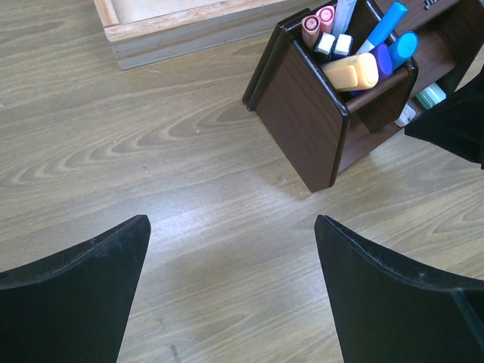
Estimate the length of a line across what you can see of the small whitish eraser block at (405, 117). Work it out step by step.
Actual span ≈ 2.2 cm
Edge pixels: (400, 126), (411, 108)
Span in pixels = √((411 − 400)² + (126 − 108)²) = 21 px
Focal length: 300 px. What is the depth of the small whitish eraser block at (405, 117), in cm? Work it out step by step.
Distance from the camera = focal length × actual span ÷ span in pixels = 300 × 2.2 ÷ 21 = 31.4 cm
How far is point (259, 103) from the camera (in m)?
0.33
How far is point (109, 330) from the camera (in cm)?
10.7
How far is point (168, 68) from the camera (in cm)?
34.8
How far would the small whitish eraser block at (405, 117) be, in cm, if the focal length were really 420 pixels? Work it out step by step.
Distance from the camera = focal length × actual span ÷ span in pixels = 420 × 2.2 ÷ 21 = 44.0 cm
